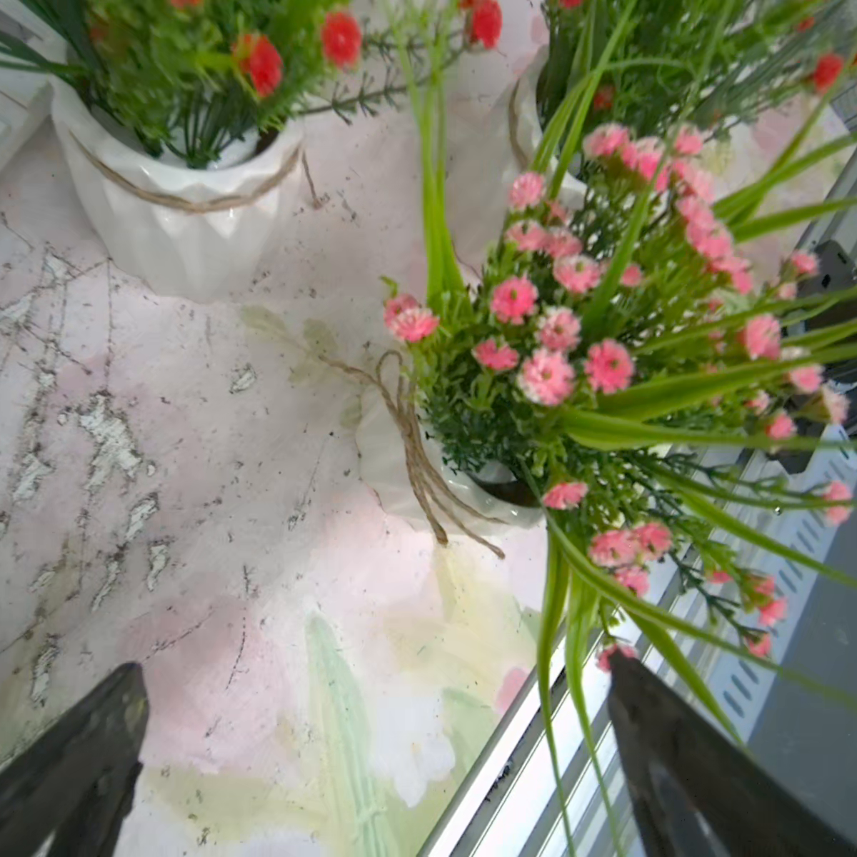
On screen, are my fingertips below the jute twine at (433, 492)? yes
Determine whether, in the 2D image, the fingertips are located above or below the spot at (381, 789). above
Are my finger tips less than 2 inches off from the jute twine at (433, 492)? no
